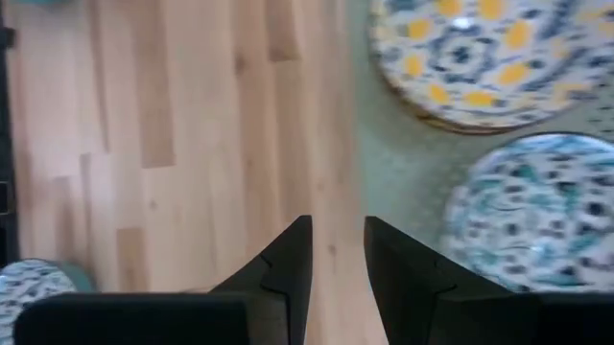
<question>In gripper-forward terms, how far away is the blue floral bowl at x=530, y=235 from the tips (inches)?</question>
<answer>7 in.</answer>
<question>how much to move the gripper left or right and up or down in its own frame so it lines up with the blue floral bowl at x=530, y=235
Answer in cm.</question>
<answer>Right 21 cm and down 11 cm.</answer>
